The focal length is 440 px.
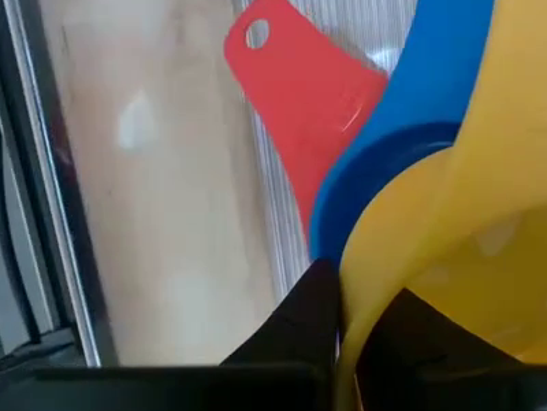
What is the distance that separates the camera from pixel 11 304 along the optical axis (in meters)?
0.266

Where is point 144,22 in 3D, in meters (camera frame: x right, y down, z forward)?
(-0.060, -0.086, 0.210)

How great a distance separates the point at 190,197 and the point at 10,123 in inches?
3.97

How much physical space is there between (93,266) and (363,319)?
21.7 cm

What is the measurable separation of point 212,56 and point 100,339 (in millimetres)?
172

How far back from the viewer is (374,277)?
7.8 centimetres

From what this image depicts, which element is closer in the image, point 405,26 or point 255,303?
point 405,26

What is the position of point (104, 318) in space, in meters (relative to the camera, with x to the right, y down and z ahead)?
(-0.097, 0.065, 0.261)

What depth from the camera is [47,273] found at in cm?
24.7

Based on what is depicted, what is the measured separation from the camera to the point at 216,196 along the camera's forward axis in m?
0.217

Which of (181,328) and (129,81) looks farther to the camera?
(181,328)

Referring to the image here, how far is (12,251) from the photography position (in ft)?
0.832

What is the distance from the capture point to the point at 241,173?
210 millimetres

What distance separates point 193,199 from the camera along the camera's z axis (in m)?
0.222

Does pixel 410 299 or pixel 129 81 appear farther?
pixel 129 81

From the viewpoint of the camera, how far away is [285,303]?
0.079 meters

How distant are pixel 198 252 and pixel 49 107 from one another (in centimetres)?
11.1
